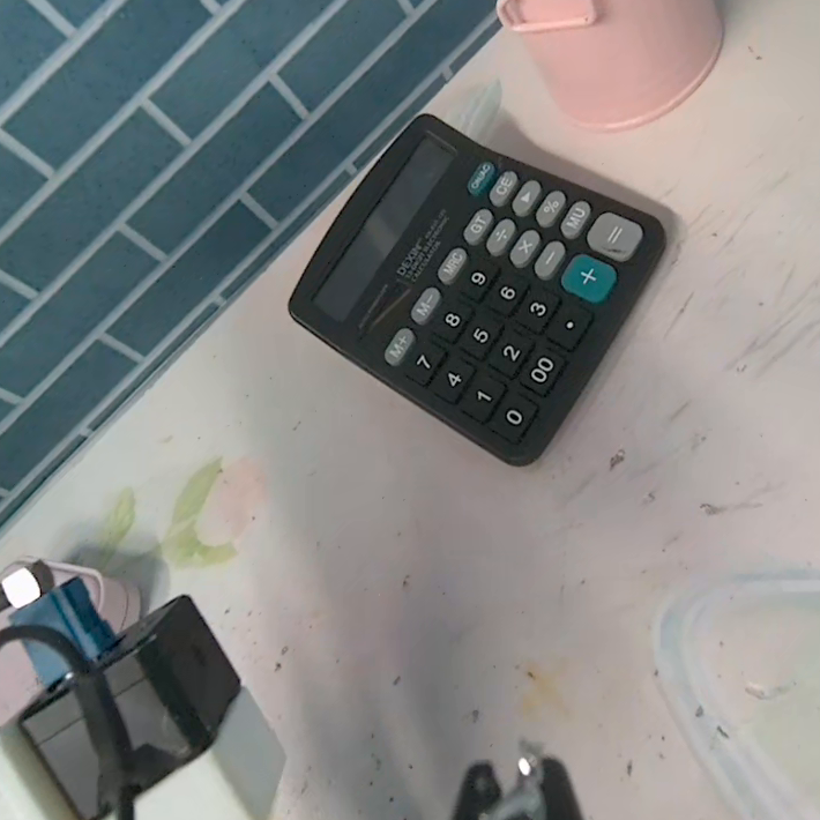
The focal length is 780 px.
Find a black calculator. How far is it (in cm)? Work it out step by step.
Location: (475, 278)
Endpoints: (402, 393), (543, 171)
Span in pixels = sqrt((543 - 402)**2 + (393 - 171)**2) = 263 px
Actual span ~ 11.6 cm
Depth = focal length * actual span / span in pixels = 780 * 11.6 / 263 = 34.4 cm
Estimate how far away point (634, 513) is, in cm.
29.9
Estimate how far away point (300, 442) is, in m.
0.387
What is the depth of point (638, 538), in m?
0.294
